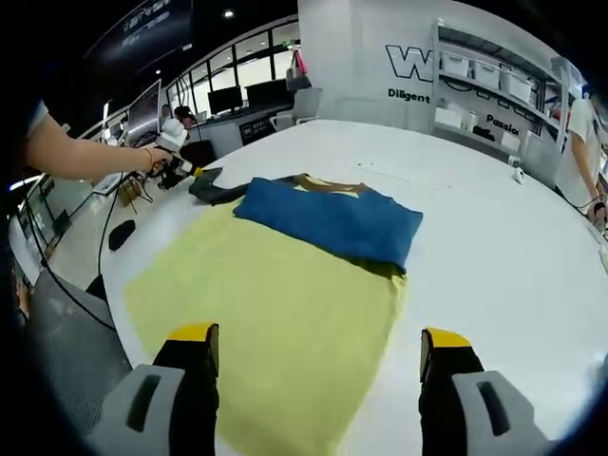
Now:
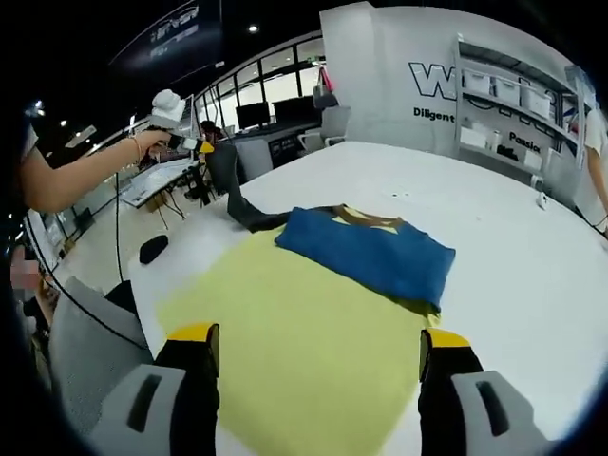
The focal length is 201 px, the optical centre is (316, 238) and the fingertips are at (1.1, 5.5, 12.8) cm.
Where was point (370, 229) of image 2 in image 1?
[330, 194]
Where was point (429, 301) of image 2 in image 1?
[394, 263]
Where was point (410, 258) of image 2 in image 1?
[373, 222]
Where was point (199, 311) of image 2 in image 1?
[160, 287]
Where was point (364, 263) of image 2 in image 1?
[323, 228]
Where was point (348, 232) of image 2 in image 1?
[307, 199]
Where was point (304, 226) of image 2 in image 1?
[263, 196]
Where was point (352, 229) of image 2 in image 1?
[312, 196]
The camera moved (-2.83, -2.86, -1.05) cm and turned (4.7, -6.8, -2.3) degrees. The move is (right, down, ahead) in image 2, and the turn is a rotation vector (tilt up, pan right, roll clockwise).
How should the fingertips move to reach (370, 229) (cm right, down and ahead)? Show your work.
Same point in image 1: (330, 194)
Lens distortion: small
With the camera's turn undone = (330, 194) rotated by (-4.7, 6.8, 2.3) degrees = (355, 212)
Shift in y = 212 - 229 = -17 px
Pixels from centre = 212 - 238 = -26 px
Depth = (focal length × move down - pixels from centre × move ahead) / shift = (201 × (-2.86) - (-26) × (-1.05)) / (-17) = (-574.86 - 27.3) / (-17) = -602.16 / (-17) = 35.4 cm
Right of the camera ≈ 9.7 cm
Down from the camera ≈ -1.6 cm
Offset = (right, down, depth) - fingertips = (9.7, -1.6, 35.4) - (1.1, 5.5, 12.8) = (8.6, -7.1, 22.6) cm
Between the fingers? no
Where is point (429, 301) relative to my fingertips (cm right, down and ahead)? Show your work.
Same point in image 1: (394, 263)
Lens distortion: too large to triangulate
Estimated depth ≈ 20.9 cm
Right of the camera ≈ 13.9 cm
Down from the camera ≈ 7.8 cm
Offset = (right, down, depth) - fingertips = (13.9, 7.8, 20.9) - (1.1, 5.5, 12.8) = (12.8, 2.3, 8.1) cm
Between the fingers? no
